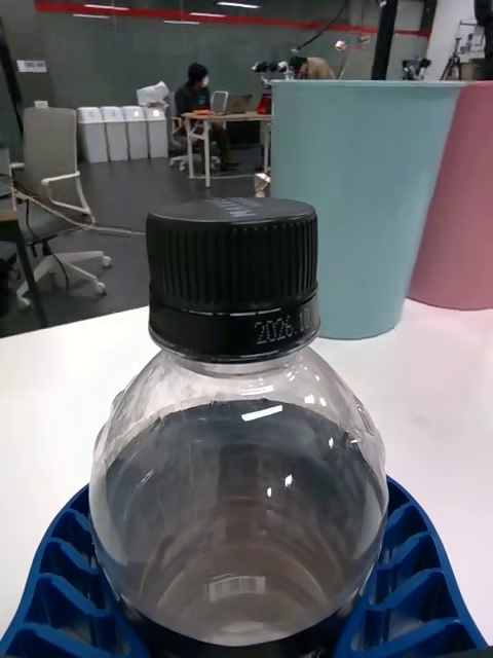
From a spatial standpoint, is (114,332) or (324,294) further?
(114,332)

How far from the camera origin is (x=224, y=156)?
4990mm

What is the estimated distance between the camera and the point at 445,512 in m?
0.23

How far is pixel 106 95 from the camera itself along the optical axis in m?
5.62

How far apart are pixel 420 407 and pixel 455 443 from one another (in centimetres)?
4.0

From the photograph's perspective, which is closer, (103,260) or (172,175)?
(103,260)

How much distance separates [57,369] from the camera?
14.09 inches

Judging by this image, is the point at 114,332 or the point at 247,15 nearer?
the point at 114,332

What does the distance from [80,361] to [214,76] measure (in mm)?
6935

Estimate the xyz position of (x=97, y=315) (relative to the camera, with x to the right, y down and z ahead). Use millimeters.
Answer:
(-773, -82, 2105)

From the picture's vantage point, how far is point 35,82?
517.9cm

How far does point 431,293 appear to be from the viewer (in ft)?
1.51

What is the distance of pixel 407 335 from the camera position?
0.41 m

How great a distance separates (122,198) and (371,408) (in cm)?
430.1

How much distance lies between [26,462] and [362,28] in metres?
8.54

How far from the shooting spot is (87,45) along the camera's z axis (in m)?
5.34

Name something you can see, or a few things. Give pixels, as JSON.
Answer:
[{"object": "bottle", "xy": [236, 463]}]

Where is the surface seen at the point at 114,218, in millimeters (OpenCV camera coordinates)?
(-1146, -989, 3534)
